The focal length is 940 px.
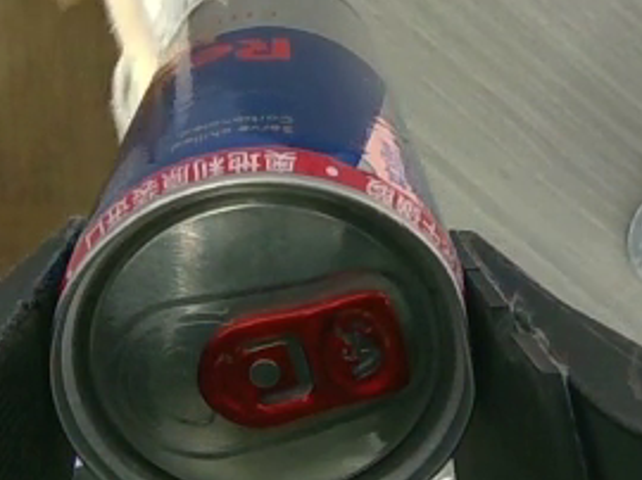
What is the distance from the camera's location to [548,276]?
0.534 meters

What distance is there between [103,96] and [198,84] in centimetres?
35.9

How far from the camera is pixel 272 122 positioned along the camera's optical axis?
119 mm

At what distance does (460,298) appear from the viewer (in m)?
0.115

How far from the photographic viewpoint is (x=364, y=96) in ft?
0.456

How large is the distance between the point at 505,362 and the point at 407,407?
0.018 metres

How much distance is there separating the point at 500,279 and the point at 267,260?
0.097 feet

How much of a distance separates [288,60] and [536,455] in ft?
0.233

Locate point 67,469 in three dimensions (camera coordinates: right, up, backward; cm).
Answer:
(-3.3, -3.0, -12.6)

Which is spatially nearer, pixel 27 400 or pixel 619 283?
pixel 27 400

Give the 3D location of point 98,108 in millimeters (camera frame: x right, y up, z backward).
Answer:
(-116, 69, -478)

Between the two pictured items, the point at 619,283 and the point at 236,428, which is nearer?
the point at 236,428

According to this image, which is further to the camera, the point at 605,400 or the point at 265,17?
the point at 265,17

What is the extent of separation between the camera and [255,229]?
0.109 metres

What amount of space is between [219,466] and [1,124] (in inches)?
15.41

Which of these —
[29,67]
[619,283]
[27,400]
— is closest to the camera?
[27,400]

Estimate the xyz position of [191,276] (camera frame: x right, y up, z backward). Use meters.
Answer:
(-0.015, -0.004, -0.111)

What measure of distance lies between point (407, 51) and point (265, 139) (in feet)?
1.335

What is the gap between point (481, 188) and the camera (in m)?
0.522

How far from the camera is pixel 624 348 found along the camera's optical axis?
0.319ft

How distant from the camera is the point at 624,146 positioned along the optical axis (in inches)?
21.01

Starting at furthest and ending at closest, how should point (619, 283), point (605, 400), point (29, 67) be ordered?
1. point (619, 283)
2. point (29, 67)
3. point (605, 400)

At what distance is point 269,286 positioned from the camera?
0.367 ft
